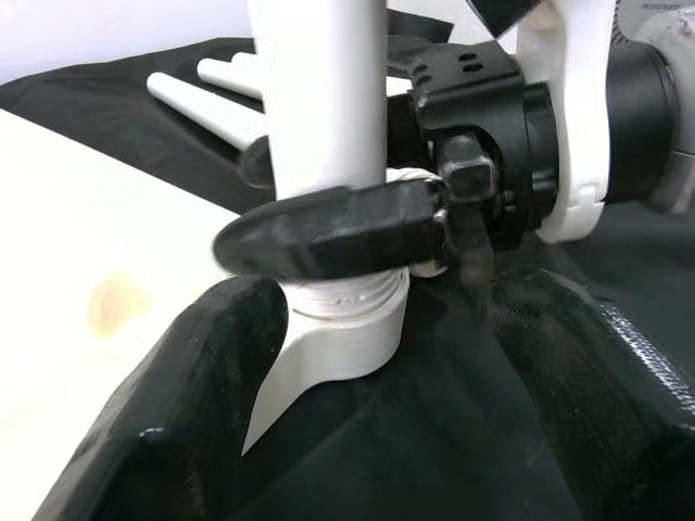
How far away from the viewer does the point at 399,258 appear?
114mm

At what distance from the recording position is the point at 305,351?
15.4 cm

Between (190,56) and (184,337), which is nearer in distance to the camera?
(184,337)

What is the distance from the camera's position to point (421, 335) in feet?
0.59

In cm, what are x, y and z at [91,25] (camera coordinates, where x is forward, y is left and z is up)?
(49.5, 29.4, 26.6)

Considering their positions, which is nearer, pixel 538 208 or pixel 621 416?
pixel 621 416

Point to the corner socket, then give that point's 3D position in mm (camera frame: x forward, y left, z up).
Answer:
[349, 332], at (156, 1, -25)

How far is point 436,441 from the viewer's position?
14.5 centimetres

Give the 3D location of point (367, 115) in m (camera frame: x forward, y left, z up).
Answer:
(0.124, -0.004, 0.041)

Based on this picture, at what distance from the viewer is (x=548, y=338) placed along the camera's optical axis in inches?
2.98

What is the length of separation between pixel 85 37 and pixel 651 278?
589mm

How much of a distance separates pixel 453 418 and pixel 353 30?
124 millimetres

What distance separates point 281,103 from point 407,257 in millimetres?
56

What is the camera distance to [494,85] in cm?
11.4

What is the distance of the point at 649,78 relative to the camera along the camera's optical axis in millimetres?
115

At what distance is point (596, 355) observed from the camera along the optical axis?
0.07 metres

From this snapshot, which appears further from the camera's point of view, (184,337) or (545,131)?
(545,131)

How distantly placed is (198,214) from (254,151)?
0.07 metres
